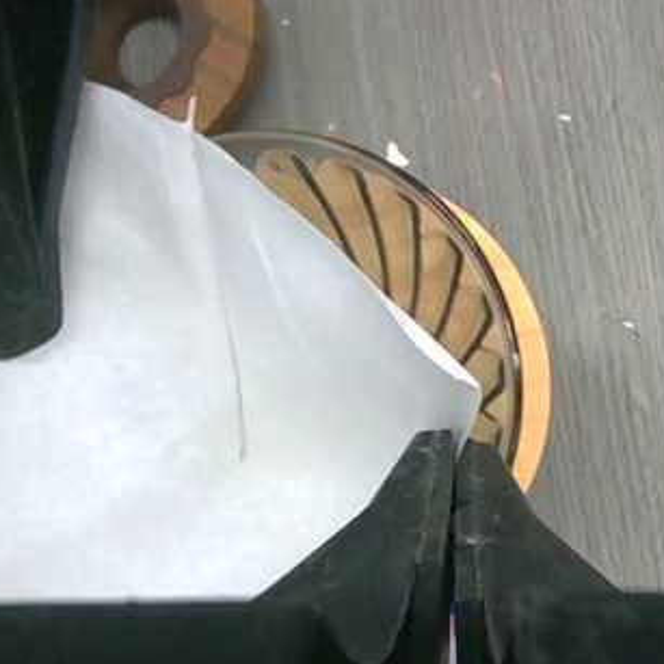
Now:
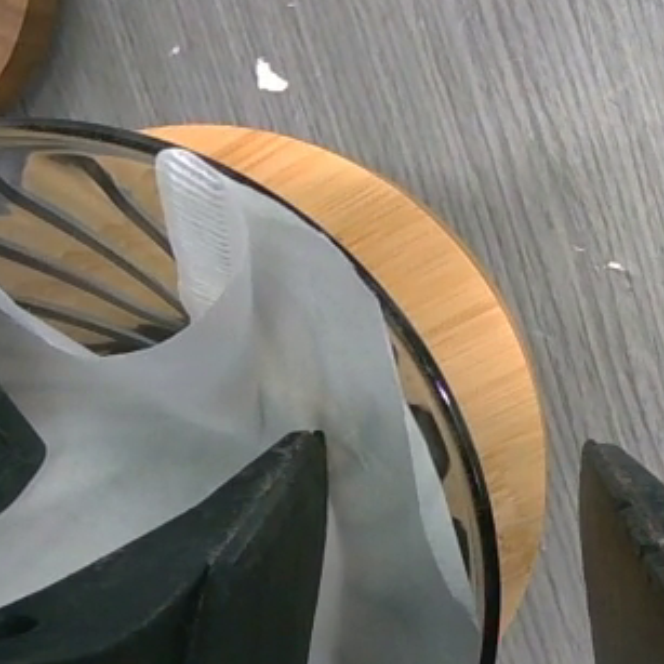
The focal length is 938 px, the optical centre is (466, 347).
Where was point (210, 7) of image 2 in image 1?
[362, 101]
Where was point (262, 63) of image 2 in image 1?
[393, 145]
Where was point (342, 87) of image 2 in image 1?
[448, 170]
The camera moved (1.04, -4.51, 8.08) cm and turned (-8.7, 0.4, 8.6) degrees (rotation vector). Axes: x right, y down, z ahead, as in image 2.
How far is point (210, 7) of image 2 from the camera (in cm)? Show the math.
Match in image 1: (362, 101)
Lens distortion: small
Without the rotation = (362, 101) rotated by (8.7, -0.4, -8.6) degrees = (301, -38)
Parallax in x = 301 − 210 = 91 px
Pixels from centre = 301 − 466 = -165 px
Depth = (focal length × move right − pixels from centre × move ahead) / parallax = (938 × 1.04 − (-165) × 8.08) / 91 = (975.52 − (-1333.2)) / 91 = 2308.72 / 91 = 25.4 cm
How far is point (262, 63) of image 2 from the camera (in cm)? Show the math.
Match in image 1: (393, 145)
Lens distortion: small
Without the rotation = (393, 145) rotated by (8.7, -0.4, -8.6) degrees = (341, 5)
Parallax in x = 341 − 262 = 79 px
Pixels from centre = 341 − 466 = -125 px
Depth = (focal length × move right − pixels from centre × move ahead) / parallax = (938 × 1.04 − (-125) × 8.08) / 79 = (975.52 − (-1010)) / 79 = 1985.52 / 79 = 25.1 cm
